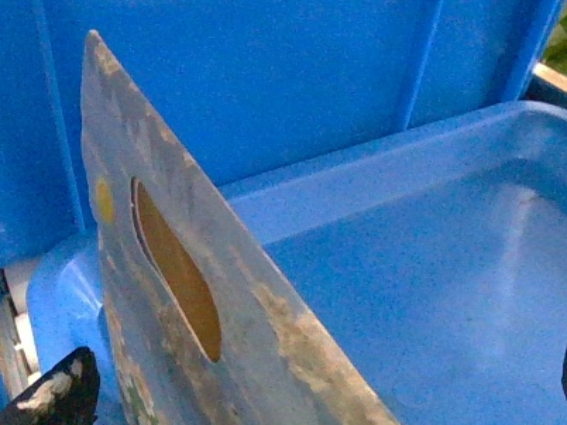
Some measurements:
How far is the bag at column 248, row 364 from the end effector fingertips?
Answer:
1.9 centimeters
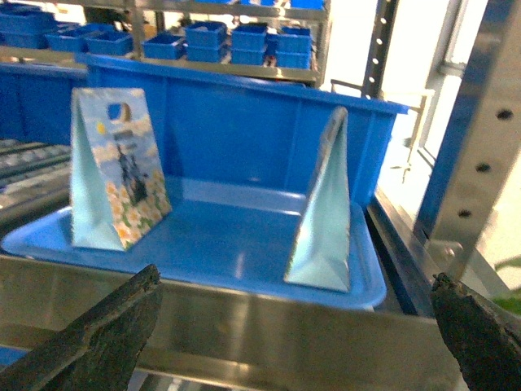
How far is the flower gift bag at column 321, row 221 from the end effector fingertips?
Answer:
18.7 centimeters
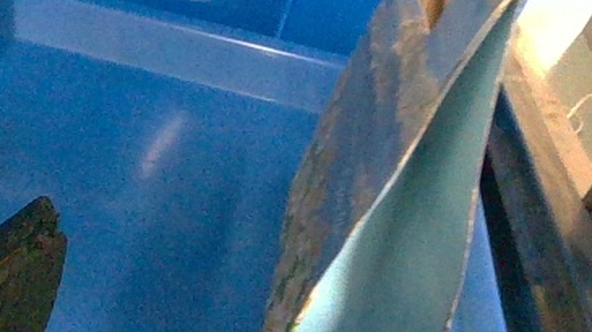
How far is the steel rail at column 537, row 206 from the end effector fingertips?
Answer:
24.4 centimeters
